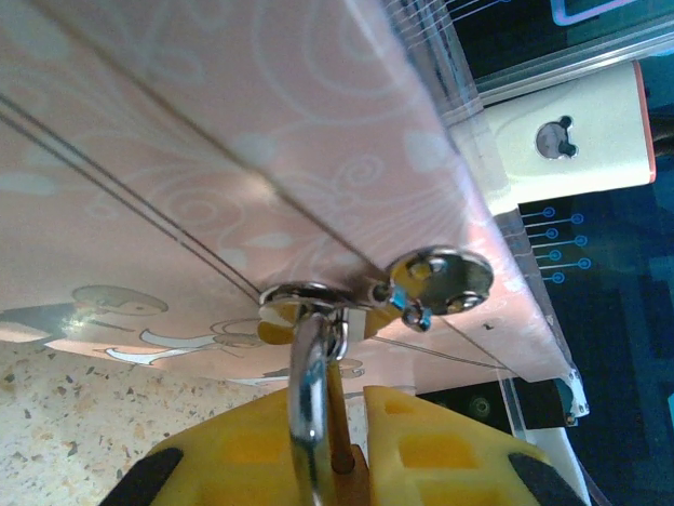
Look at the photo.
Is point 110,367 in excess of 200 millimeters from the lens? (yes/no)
no
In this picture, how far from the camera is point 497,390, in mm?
Roughly 170 millimeters from the viewpoint.
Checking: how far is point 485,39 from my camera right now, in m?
Roughly 0.685 meters.
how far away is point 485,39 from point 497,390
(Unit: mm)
Close to 681 millimeters.
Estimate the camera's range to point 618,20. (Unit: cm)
Estimated at 65.0 centimeters.
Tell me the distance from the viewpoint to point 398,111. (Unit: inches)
Estimated at 1.6 inches.
